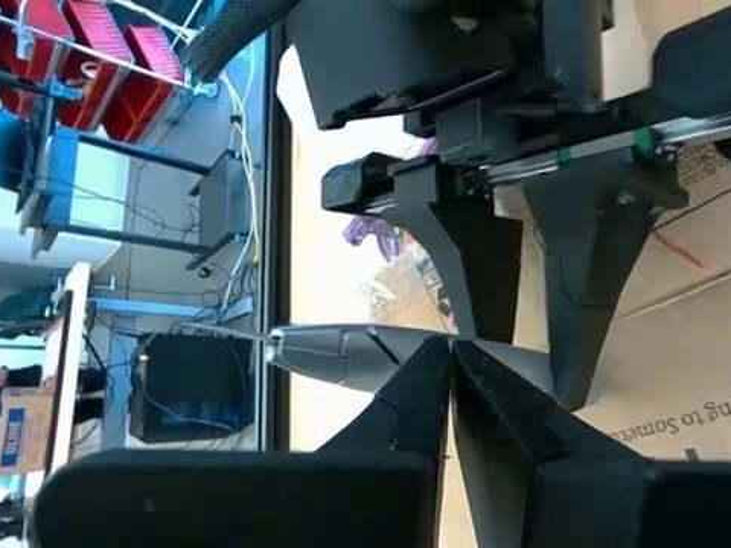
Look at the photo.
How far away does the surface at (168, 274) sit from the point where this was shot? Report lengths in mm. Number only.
3481

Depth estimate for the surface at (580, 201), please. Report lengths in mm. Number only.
144

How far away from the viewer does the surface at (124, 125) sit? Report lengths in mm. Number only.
3714

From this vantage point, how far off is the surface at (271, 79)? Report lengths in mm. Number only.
481

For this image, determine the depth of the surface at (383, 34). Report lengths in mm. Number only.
123

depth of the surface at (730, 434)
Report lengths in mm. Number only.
165

